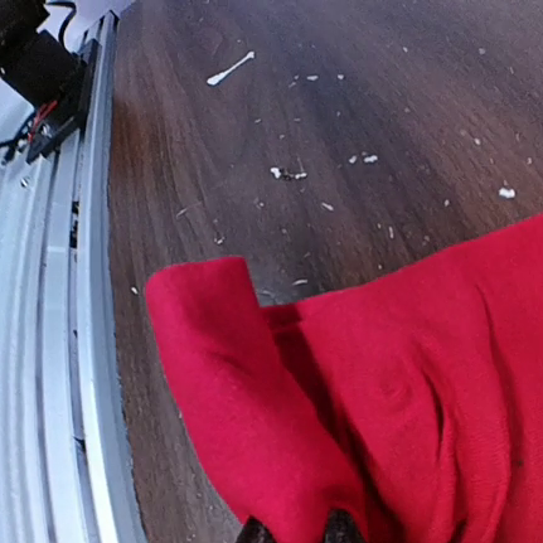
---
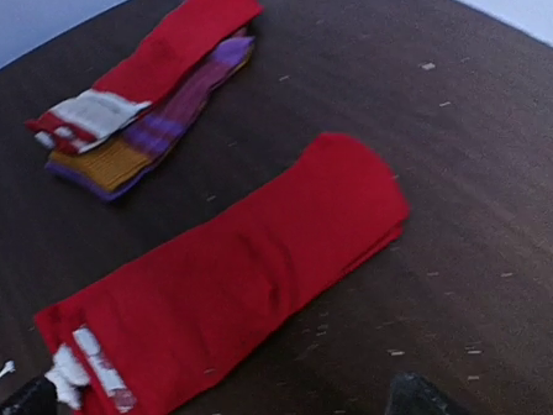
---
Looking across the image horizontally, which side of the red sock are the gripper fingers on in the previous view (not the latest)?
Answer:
Left.
